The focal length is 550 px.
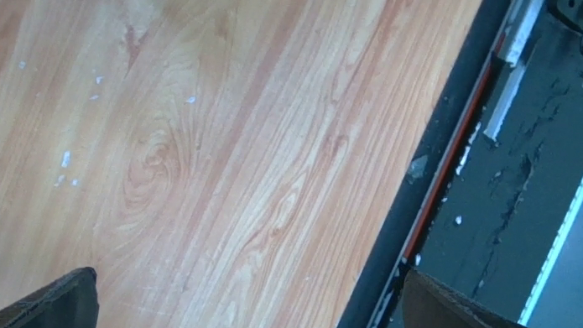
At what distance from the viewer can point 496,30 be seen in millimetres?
425

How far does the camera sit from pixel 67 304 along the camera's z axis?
0.383 feet

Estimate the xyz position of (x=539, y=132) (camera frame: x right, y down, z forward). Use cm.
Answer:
(18.9, -2.3, 43.5)

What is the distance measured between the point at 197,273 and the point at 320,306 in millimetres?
94

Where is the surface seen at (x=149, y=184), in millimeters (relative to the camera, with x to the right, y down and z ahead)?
(-85, 12, 319)

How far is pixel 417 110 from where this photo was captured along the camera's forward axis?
39.2cm

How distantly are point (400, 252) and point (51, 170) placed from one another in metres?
0.259

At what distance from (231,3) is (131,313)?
19.6 cm

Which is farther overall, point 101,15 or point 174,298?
point 174,298

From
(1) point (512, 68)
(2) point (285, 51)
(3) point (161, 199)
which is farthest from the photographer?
(1) point (512, 68)

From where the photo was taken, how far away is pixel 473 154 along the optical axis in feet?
1.359

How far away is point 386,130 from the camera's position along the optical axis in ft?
1.258

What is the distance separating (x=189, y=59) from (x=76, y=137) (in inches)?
3.11

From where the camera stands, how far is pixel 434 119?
0.420 m

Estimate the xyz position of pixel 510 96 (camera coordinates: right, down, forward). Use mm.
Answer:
(162, -49, 424)

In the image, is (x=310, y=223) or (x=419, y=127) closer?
(x=310, y=223)

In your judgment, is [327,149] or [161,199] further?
[327,149]

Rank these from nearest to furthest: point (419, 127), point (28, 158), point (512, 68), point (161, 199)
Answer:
point (28, 158)
point (161, 199)
point (419, 127)
point (512, 68)

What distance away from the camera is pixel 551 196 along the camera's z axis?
0.445 meters

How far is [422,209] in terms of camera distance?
1.383ft

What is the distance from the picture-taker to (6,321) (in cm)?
9.6

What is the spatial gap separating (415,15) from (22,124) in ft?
0.853
